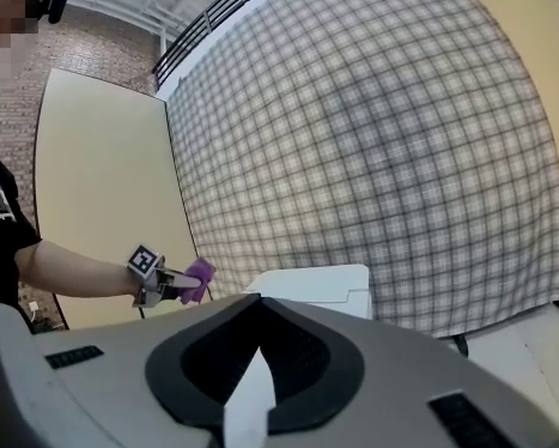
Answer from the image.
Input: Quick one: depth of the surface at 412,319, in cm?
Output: Roughly 61.3 centimetres.
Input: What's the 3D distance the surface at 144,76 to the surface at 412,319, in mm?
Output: Best guess: 4317 millimetres.
